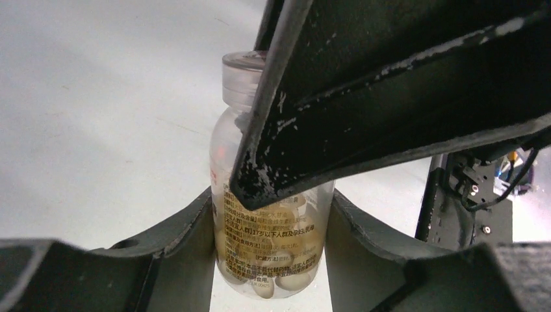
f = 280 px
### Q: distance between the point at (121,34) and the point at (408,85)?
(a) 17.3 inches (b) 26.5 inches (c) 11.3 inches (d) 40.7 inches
a

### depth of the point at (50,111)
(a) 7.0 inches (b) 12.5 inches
b

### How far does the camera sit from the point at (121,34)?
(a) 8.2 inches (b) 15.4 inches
b

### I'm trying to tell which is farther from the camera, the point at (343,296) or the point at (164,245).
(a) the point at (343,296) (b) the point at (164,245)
a

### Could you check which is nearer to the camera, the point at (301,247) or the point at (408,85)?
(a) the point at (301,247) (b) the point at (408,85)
b

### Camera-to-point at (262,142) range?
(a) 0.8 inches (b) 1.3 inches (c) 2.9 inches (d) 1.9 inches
c

